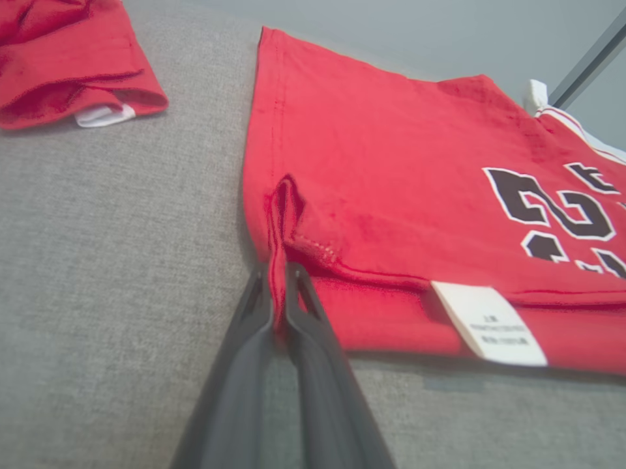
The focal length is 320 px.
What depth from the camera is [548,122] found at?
283 millimetres

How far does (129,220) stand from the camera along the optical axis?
110 mm

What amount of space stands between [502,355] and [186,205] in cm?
11.8

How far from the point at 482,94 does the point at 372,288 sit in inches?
8.45

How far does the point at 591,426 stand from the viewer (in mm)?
125

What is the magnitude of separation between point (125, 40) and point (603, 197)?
0.30 meters

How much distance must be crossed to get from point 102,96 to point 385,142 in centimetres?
14.5

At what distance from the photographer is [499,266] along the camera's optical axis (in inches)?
5.63

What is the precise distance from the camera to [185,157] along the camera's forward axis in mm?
136

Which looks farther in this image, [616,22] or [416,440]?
[616,22]

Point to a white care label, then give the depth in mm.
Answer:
(490, 324), 113 mm

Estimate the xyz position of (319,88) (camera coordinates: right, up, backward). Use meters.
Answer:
(0.004, 0.094, -0.206)

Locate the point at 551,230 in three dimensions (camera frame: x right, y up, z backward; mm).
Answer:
(126, 2, -180)

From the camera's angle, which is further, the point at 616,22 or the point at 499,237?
the point at 616,22

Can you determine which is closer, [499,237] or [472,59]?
[499,237]

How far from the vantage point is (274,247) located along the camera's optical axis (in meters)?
0.11

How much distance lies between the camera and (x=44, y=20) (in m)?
0.13

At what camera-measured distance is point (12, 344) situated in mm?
79
